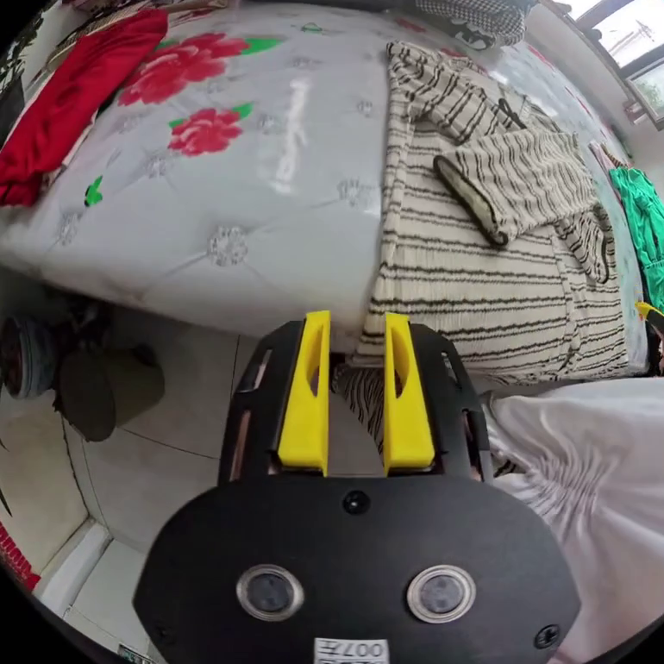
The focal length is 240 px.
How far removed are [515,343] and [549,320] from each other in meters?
0.08

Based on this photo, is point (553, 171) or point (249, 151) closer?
point (249, 151)

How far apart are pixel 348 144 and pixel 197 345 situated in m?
0.88

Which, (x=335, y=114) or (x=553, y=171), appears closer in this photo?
(x=335, y=114)

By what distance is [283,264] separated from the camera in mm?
196

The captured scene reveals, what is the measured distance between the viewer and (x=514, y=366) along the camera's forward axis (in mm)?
245

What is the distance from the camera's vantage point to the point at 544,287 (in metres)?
0.24

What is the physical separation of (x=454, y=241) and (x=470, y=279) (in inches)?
1.68

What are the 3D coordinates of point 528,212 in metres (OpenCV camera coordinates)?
(0.260, -0.159, 0.231)

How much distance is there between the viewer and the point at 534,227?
233mm

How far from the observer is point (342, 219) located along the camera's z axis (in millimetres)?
203

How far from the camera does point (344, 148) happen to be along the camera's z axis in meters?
0.21

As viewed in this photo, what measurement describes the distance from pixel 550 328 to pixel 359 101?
0.39 meters

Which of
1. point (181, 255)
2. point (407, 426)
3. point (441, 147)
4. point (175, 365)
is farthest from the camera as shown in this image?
point (175, 365)

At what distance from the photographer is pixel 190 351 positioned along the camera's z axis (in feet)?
2.81

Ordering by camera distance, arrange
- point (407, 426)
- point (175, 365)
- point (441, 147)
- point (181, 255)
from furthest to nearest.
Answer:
point (175, 365) > point (441, 147) > point (181, 255) > point (407, 426)

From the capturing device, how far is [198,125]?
7.61 inches

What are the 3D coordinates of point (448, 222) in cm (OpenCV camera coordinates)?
(12.0, -11.4, 21.8)

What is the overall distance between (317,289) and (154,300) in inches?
6.34

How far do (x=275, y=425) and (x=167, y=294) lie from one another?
0.639 feet

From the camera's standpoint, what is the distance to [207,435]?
826 millimetres

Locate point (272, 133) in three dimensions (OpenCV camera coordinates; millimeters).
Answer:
(-71, -209, 204)

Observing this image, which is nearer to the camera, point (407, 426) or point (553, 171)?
point (407, 426)
